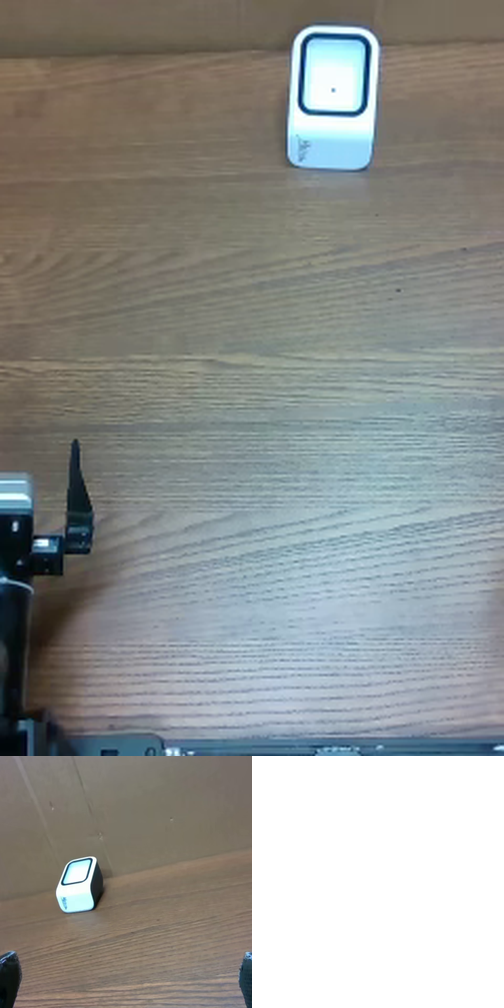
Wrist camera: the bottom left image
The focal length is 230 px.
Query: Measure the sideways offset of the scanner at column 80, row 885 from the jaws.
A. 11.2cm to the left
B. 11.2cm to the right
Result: A
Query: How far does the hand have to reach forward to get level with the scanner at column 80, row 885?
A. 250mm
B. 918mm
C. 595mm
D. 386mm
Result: D
